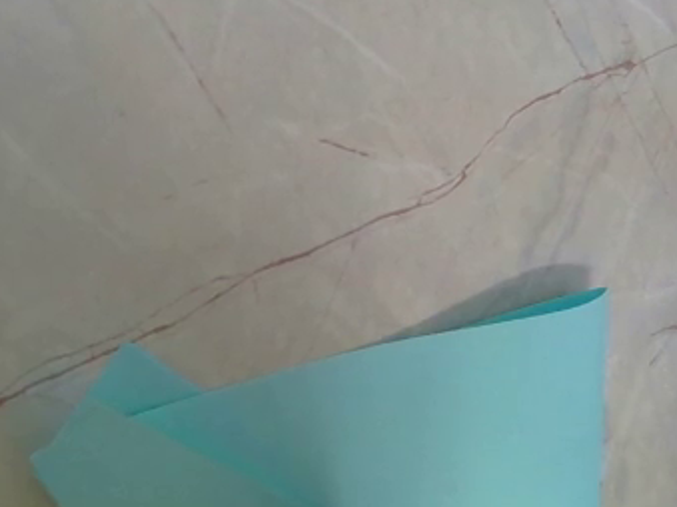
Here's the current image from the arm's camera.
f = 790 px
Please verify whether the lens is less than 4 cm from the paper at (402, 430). no
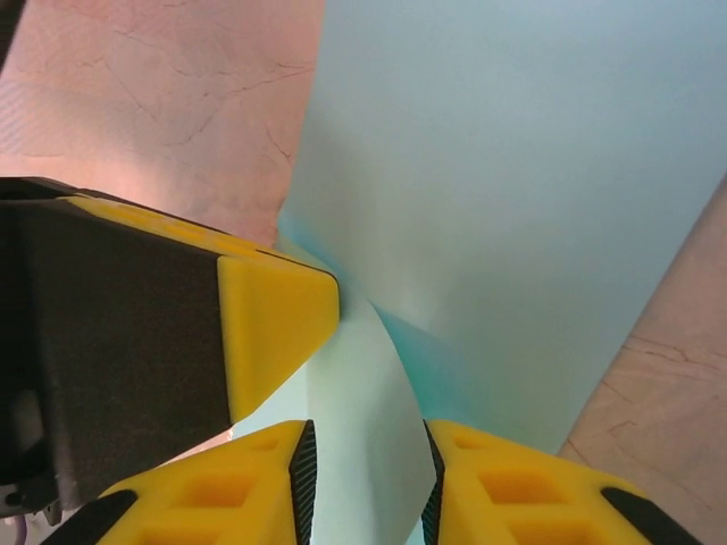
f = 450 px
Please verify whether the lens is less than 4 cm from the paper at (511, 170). no
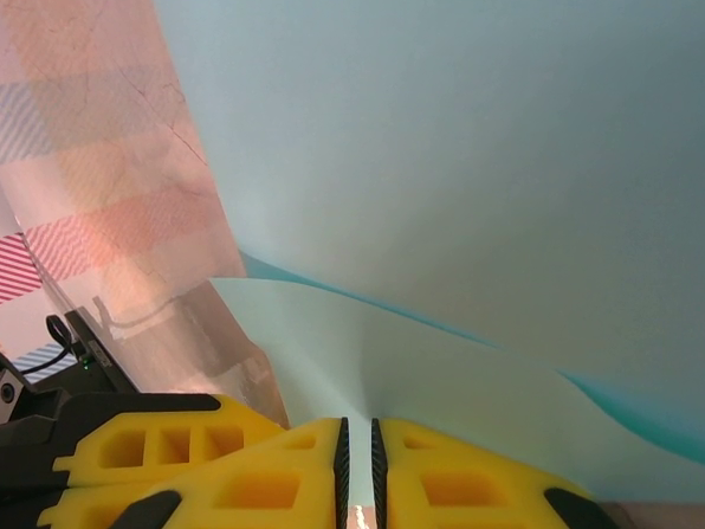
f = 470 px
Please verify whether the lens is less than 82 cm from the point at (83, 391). yes
